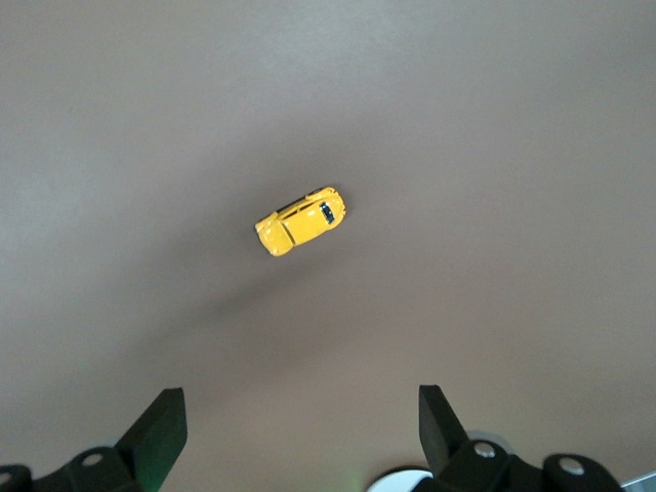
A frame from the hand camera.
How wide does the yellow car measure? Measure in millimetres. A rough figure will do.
47
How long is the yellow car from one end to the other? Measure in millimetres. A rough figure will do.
105
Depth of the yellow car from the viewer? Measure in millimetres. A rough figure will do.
444
